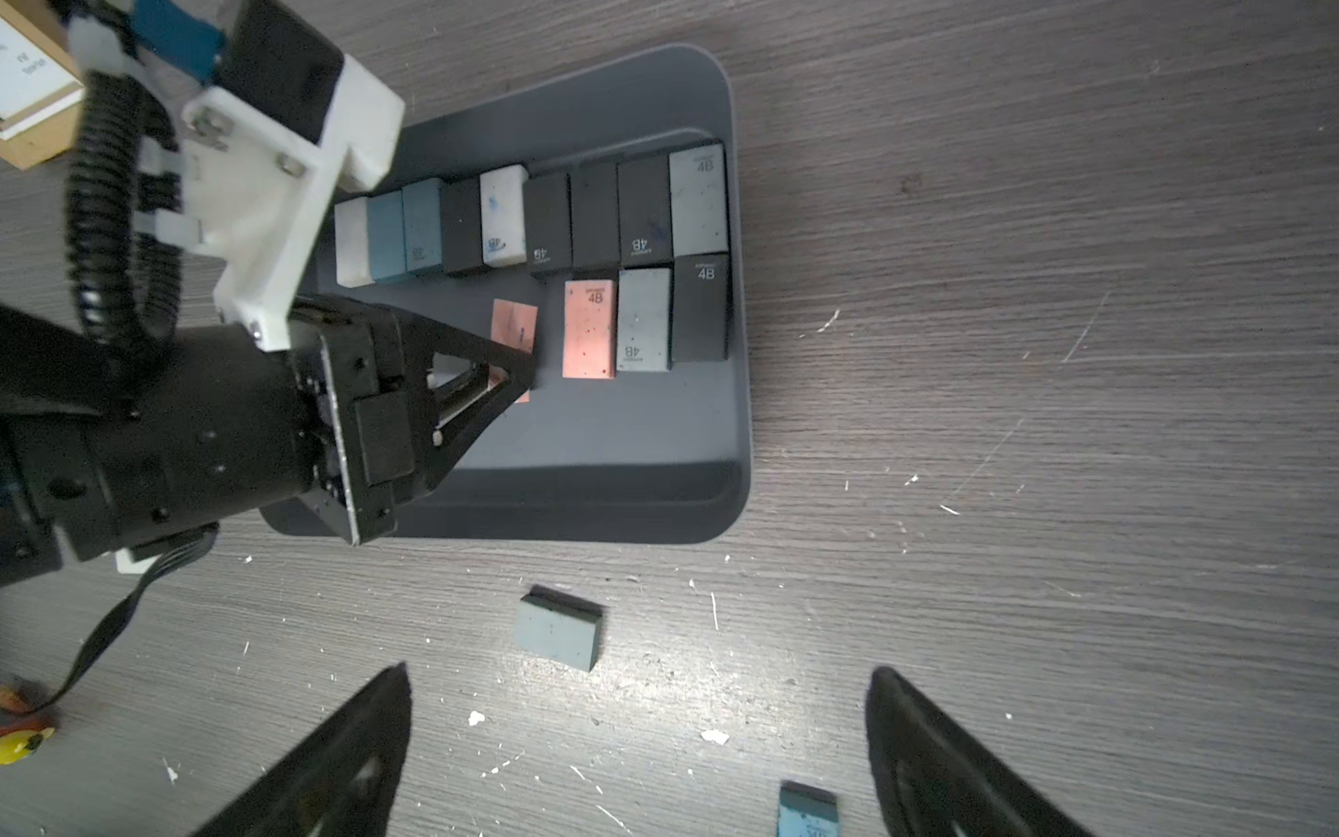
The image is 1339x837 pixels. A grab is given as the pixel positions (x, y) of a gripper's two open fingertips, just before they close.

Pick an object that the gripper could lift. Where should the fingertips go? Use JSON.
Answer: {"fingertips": [[555, 673], [566, 584]]}

